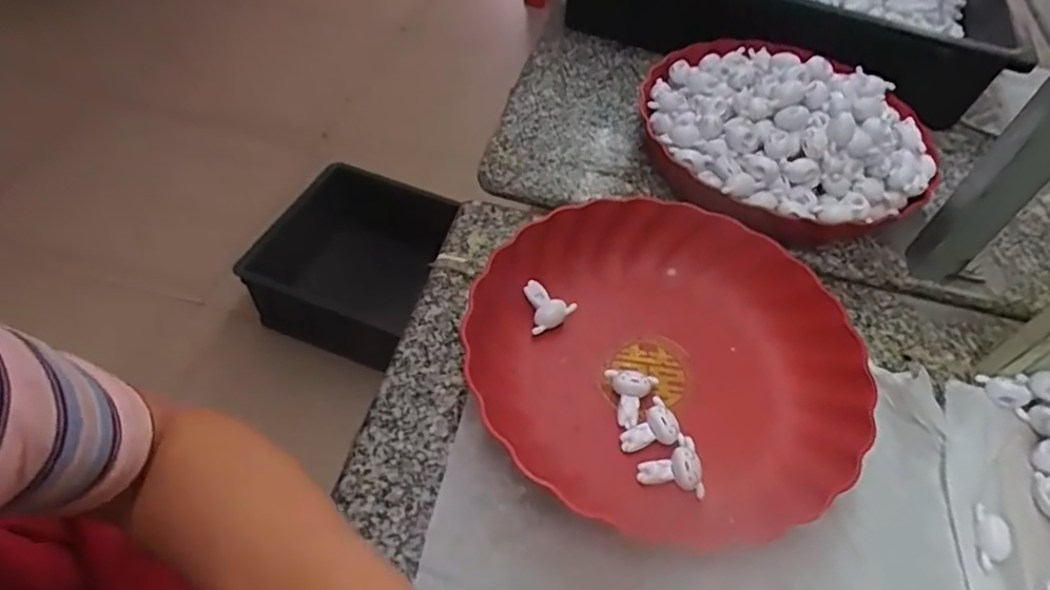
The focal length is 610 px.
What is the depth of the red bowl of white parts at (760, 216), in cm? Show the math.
Endpoints: (642, 81), (926, 203)
Real span ≈ 26.2 cm
Span in the image = sqrt((926 - 642)^2 + (203 - 81)^2) = 309 px
Distance from the camera = focal length * real span / span in the image = 610 * 26.2 / 309 = 51.7 cm
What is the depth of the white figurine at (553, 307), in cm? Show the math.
Endpoints: (524, 286), (572, 313)
Real span ≈ 3.9 cm
Span in the image = sqrt((572 - 524)^2 + (313 - 286)^2) = 55 px
Distance from the camera = focal length * real span / span in the image = 610 * 3.9 / 55 = 43.3 cm
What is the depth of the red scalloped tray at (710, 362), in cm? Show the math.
Endpoints: (463, 375), (872, 375)
Real span ≈ 26.6 cm
Span in the image = 872 - 463 = 409 px
Distance from the camera = focal length * real span / span in the image = 610 * 26.6 / 409 = 39.7 cm
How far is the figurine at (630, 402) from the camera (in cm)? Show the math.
Endpoints: (625, 369), (625, 429)
Real span ≈ 3.9 cm
Span in the image = 429 - 369 = 60 px
Distance from the camera = focal length * real span / span in the image = 610 * 3.9 / 60 = 39.6 cm
